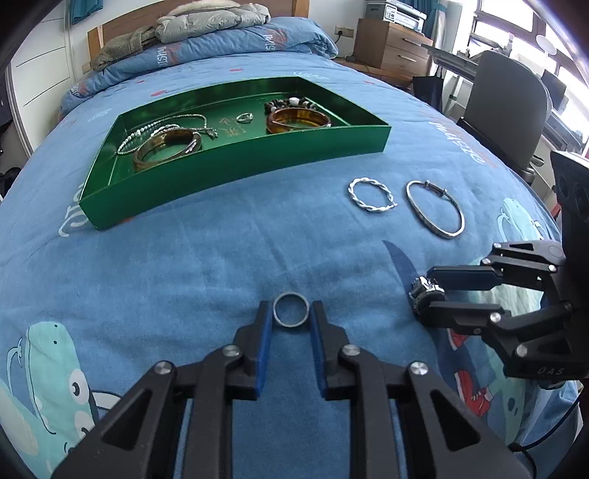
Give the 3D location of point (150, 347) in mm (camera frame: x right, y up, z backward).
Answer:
(-81, -57, -102)

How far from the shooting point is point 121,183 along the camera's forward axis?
12.4 centimetres

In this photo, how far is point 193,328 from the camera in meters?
0.111

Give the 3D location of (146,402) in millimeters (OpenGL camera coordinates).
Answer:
(-47, -50, -49)

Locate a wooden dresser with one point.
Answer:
(390,44)

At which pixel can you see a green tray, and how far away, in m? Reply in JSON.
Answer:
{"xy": [257, 162], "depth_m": 0.172}

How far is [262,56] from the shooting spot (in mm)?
707

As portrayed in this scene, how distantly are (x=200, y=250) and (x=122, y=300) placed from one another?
6.5cm

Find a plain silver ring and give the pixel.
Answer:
(290, 310)

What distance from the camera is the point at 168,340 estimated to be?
0.348 feet

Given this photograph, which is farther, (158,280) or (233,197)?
(233,197)

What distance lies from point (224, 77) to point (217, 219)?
493mm

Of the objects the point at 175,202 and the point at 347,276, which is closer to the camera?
the point at 347,276

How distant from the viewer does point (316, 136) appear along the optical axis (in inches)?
6.91

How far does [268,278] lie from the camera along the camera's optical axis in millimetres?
130

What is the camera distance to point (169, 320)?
112 mm

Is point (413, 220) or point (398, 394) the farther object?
point (413, 220)

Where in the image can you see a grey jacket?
(209,18)

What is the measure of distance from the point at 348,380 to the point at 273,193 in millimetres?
137

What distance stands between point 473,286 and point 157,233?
9.09 inches

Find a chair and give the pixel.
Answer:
(507, 103)

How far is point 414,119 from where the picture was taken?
1.089 feet
